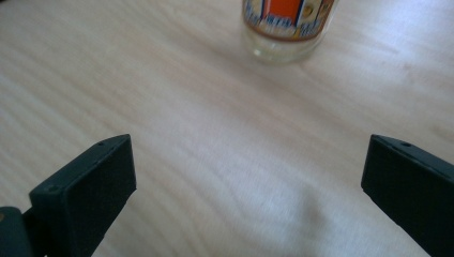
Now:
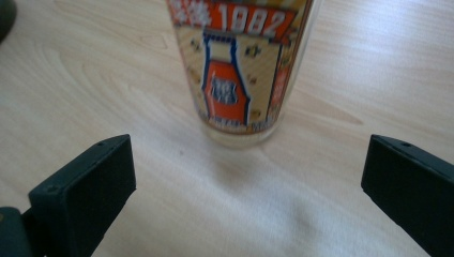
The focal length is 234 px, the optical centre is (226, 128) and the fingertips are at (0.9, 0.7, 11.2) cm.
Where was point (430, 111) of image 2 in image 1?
out of view
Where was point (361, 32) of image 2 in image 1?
out of view
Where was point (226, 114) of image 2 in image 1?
[280, 9]
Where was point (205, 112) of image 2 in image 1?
[258, 14]
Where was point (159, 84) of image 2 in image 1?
[202, 9]
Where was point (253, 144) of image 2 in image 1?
[292, 61]
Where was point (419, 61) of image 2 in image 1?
out of view
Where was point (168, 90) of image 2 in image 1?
[212, 14]
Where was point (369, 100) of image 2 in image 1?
[406, 34]
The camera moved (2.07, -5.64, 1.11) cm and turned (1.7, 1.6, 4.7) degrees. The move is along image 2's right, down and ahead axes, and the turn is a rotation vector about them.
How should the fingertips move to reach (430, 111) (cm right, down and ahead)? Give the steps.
Match in image 1: out of view, so can't triangulate
Depth: about 16.4 cm
Right of the camera: about 14.5 cm
Down from the camera: about -1.2 cm
From the fingertips = (right, down, depth) - fingertips = (14.5, -1.2, 16.4) - (0.9, 0.7, 11.2) = (13.6, -1.9, 5.2) cm
Is that point where the fingertips would close? no
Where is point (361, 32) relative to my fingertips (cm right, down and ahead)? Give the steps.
Match in image 1: out of view, so can't triangulate
Depth: about 20.6 cm
Right of the camera = (x - centre x) * depth / focal length = (361 - 226) * 20.6 / 234 = 11.9 cm
Down from the camera = (y - centre y) * depth / focal length = (32 - 128) * 20.6 / 234 = -8.5 cm
From the fingertips = (right, down, depth) - fingertips = (11.9, -8.5, 20.6) - (0.9, 0.7, 11.2) = (11.0, -9.2, 9.4) cm
Is that point where the fingertips would close? no
